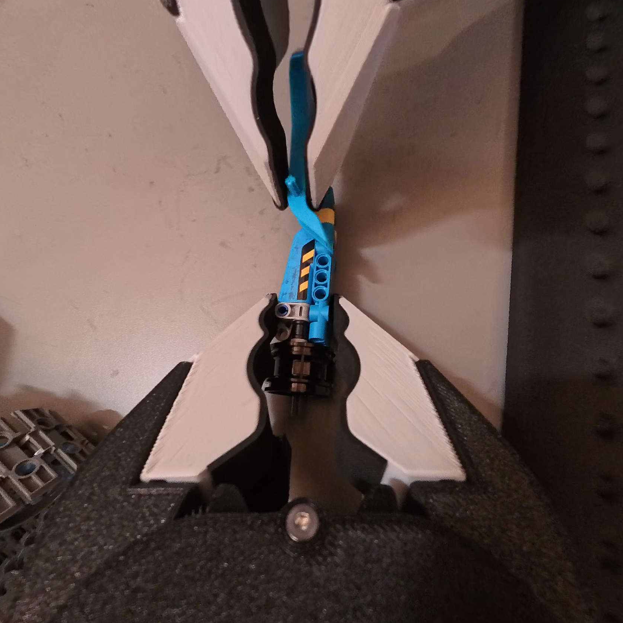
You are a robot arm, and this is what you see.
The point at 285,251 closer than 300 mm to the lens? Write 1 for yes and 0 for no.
1
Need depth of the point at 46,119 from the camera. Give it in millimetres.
The point at 46,119 sits about 212 mm away.
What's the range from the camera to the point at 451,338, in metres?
Looks like 0.147 m.
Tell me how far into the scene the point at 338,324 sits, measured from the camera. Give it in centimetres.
Close to 12.3 cm.
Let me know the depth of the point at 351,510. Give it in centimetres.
Roughly 12.7 cm from the viewpoint.
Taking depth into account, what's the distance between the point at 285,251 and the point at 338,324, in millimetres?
roughly 65 mm
